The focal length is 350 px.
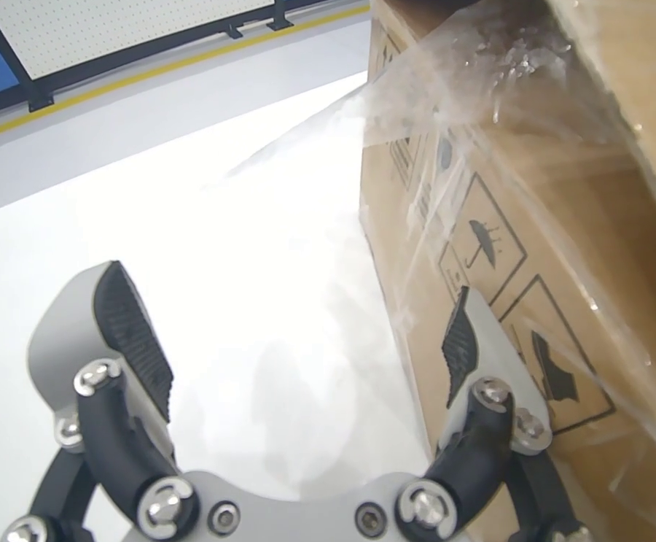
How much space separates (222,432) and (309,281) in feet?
0.40

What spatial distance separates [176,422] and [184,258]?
0.13 metres

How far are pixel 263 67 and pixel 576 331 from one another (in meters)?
2.15

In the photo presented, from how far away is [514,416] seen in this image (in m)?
0.08

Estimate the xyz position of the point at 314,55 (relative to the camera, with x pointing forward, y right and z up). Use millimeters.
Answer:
(1919, -74, 1197)

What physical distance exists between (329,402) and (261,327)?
7.1 cm

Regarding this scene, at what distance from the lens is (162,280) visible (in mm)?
274

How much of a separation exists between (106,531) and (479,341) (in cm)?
22.2

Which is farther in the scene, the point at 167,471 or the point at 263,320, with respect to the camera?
the point at 263,320

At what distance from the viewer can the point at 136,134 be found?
5.064 ft

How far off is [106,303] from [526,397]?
112mm

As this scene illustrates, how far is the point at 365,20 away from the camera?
2152 mm

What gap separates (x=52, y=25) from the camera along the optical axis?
5.175ft

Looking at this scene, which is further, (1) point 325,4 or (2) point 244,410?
(1) point 325,4

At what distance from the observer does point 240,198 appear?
326 millimetres

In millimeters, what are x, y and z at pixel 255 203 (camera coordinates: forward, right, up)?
(322, -67, 63)

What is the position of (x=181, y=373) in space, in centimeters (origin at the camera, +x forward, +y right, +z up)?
(22.9, -10.0, -7.1)

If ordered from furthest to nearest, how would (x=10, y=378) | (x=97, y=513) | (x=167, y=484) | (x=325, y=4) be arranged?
(x=325, y=4) > (x=10, y=378) > (x=97, y=513) > (x=167, y=484)

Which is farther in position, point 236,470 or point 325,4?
point 325,4

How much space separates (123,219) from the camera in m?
0.32

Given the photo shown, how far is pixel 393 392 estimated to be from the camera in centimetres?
22.0

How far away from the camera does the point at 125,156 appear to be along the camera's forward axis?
1.44 metres

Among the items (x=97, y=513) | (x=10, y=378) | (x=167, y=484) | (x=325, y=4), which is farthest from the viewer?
(x=325, y=4)
